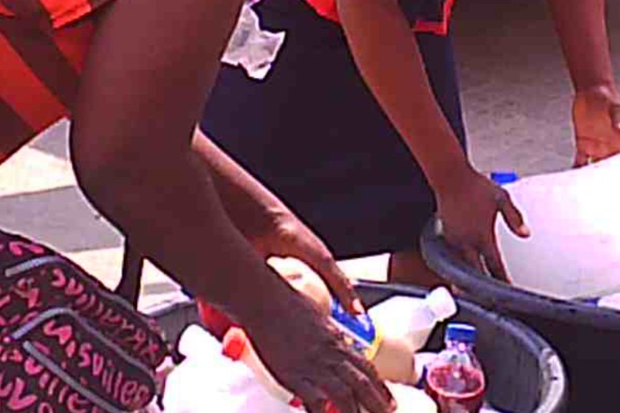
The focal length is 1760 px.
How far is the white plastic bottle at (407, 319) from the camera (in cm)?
251.0
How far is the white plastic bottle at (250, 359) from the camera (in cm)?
226.4
